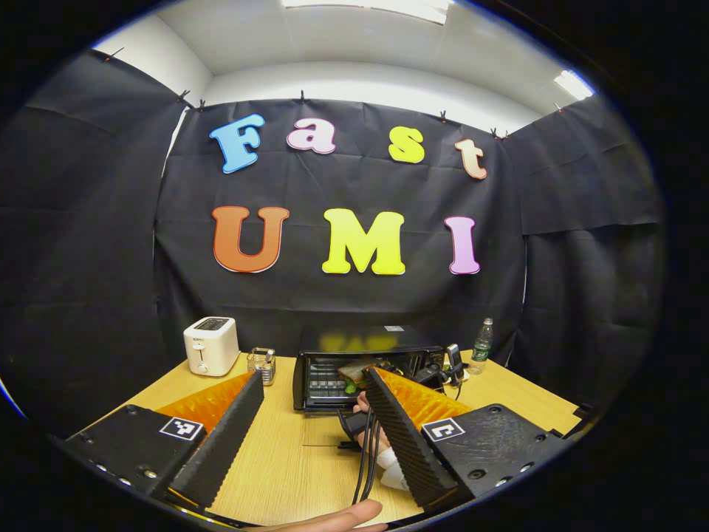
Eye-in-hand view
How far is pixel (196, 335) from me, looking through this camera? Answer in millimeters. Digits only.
472
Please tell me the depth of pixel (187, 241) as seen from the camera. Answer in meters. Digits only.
0.732
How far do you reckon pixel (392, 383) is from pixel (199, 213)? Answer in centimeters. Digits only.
92.6
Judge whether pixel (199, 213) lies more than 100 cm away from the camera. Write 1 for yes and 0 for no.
0
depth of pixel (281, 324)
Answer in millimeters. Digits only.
811
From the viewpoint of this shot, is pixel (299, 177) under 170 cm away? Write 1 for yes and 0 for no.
1
